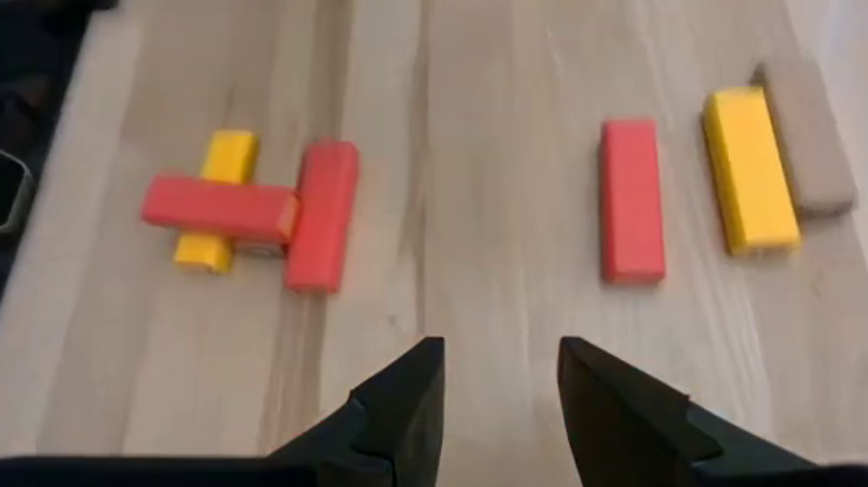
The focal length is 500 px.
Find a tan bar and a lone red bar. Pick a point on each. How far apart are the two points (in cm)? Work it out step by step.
Tan bar: at (805, 138), depth ≈ 21.3 cm
Lone red bar: at (632, 197), depth ≈ 21.7 cm
Offset in the image plane ≈ 7.8 cm
Depth offset = 21.7 - 21.3 = 0.4 cm
Distance = √(offset in the image plane² + depth offset²) = √(7.8² + 0.4²) = 7.8 cm
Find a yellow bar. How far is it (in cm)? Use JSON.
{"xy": [748, 167], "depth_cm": 21.2}
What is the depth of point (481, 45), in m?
0.27
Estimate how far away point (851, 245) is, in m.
0.21
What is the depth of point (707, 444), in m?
0.06
